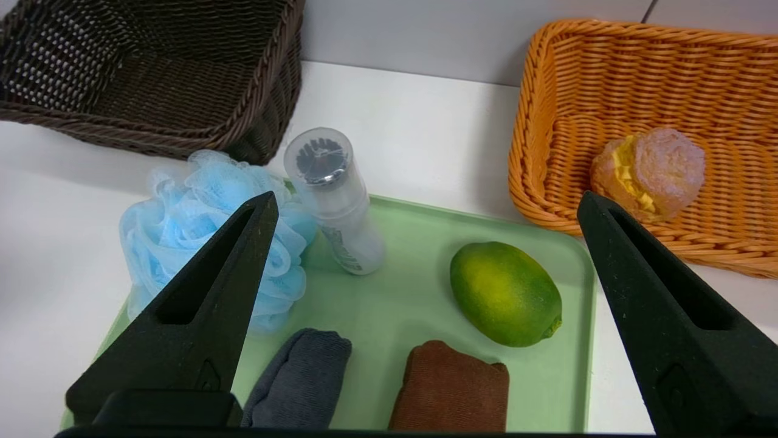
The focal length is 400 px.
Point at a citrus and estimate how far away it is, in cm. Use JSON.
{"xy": [504, 293], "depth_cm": 26.4}
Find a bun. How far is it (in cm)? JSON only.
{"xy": [650, 173], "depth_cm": 28.3}
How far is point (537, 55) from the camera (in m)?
0.32
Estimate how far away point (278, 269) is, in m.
0.28
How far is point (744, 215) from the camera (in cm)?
32.2
